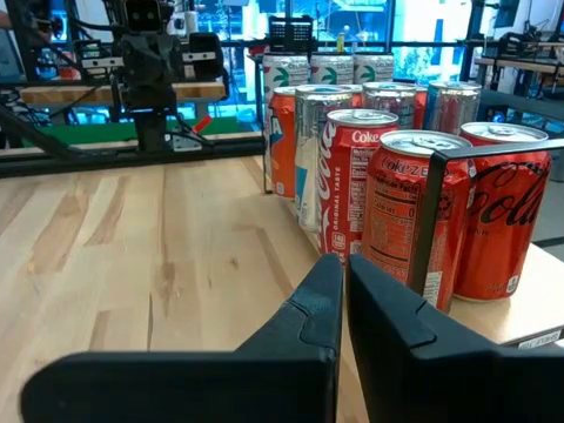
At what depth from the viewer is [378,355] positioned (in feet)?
0.234

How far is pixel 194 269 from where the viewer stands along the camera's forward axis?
0.383 metres

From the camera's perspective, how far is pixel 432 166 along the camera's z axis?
0.206 meters

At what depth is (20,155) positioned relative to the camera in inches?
27.00

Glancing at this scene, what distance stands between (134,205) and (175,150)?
203 mm

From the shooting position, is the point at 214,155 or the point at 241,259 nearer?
the point at 241,259

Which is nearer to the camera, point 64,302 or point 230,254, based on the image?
point 64,302

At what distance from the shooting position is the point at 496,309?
28.0cm

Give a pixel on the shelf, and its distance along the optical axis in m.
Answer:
(562,299), 0.286 m

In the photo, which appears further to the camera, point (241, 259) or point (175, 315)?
point (241, 259)

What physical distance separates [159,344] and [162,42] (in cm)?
40.0

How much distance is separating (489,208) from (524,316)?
94mm

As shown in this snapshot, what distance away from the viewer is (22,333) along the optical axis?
31.6 cm

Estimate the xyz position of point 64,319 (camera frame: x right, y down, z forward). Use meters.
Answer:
(-0.178, 0.088, 0.328)

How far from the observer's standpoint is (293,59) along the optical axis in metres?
0.467

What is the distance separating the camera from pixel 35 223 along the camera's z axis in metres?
0.474

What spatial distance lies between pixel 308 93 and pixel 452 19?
4.425 m

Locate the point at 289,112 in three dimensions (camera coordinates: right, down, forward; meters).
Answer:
(0.009, -0.104, 0.398)
